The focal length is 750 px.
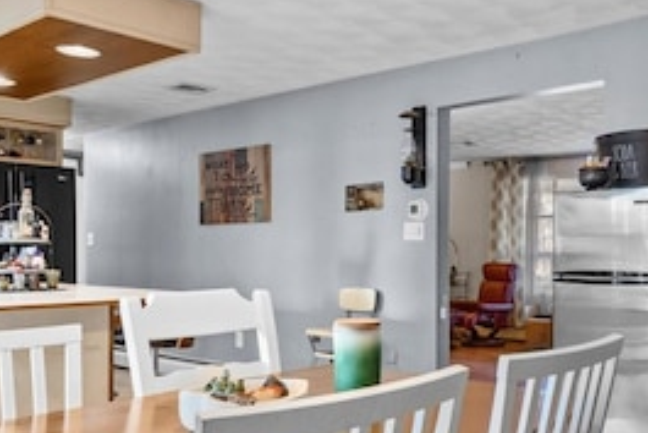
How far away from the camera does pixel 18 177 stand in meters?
6.02

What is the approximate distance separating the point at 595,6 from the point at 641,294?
1485 mm

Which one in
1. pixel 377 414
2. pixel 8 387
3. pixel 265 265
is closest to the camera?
pixel 377 414

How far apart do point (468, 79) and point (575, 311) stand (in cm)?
184

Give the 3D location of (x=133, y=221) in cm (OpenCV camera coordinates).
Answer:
(-179, 6, 746)

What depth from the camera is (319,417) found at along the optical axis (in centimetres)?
91

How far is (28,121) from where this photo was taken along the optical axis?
621 cm

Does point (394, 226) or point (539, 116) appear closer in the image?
point (394, 226)

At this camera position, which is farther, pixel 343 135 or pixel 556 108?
pixel 556 108

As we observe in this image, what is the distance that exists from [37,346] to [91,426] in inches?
14.4

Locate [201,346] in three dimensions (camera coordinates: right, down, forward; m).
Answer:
(-1.03, 1.14, 6.61)

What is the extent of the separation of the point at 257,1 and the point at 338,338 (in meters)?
2.54

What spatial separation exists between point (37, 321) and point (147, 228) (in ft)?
12.3

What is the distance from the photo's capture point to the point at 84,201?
8.21 m

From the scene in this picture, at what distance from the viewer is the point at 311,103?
5.71 meters

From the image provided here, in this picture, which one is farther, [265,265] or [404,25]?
[265,265]

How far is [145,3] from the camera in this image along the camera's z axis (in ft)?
12.2

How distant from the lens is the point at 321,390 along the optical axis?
1924 millimetres

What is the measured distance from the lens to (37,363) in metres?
1.92

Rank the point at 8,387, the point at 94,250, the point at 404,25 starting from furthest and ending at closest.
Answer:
the point at 94,250 > the point at 404,25 > the point at 8,387

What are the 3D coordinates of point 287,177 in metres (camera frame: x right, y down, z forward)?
(-0.26, -0.29, 5.87)

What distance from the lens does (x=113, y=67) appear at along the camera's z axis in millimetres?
4328

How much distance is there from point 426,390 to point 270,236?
16.4 feet
